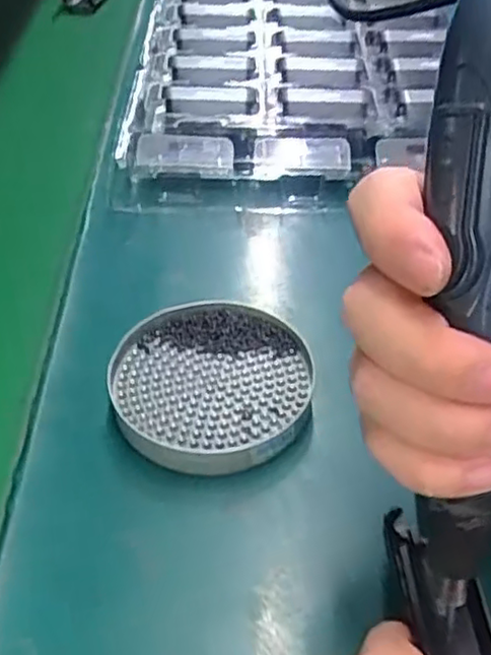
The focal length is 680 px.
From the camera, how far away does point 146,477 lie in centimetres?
35.5

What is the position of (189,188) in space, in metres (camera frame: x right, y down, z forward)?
(-0.043, -0.105, 0.533)

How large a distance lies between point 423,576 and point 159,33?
1.781 feet

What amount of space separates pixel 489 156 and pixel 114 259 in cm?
34.4

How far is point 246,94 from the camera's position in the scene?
0.55 meters

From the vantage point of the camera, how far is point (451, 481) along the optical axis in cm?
20.6

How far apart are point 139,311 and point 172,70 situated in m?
0.23

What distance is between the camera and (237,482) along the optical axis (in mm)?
352

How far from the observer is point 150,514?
34.2 cm

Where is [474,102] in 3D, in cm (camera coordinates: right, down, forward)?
(6.1, -5.9, 18.5)

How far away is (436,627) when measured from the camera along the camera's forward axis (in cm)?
29.4

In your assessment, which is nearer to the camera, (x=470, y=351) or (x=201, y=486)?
(x=470, y=351)

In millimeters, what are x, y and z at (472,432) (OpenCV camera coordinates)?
(67, 31, 198)

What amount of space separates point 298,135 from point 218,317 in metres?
0.20

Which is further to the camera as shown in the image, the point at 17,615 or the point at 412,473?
the point at 17,615

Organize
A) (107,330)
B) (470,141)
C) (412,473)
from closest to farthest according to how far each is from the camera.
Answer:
(470,141), (412,473), (107,330)

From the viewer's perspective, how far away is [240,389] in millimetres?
383

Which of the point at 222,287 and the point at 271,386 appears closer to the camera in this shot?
the point at 271,386

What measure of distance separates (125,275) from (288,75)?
0.23 m

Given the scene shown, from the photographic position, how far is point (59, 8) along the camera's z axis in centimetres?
81.6

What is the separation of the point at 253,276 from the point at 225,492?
0.21 m

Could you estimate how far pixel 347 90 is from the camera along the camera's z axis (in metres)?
0.55

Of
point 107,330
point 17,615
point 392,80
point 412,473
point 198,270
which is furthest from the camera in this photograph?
point 392,80
